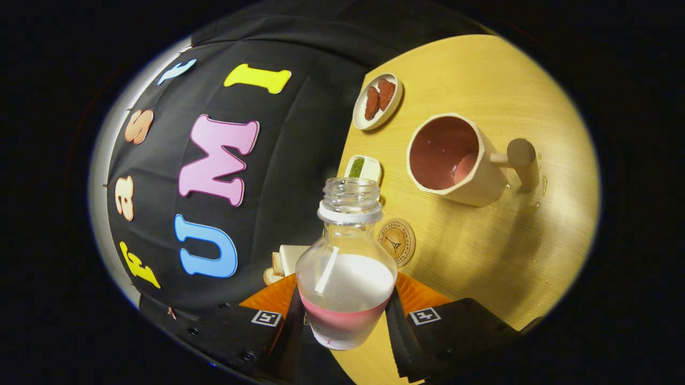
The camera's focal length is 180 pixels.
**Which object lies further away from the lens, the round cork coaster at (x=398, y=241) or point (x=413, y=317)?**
the round cork coaster at (x=398, y=241)

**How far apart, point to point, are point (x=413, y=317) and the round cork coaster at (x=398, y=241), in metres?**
0.216 m

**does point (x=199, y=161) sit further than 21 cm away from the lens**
yes

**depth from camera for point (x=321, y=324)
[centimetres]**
8.7 cm

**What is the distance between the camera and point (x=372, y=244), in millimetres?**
91 mm

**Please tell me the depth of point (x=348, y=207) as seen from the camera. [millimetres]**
79 mm

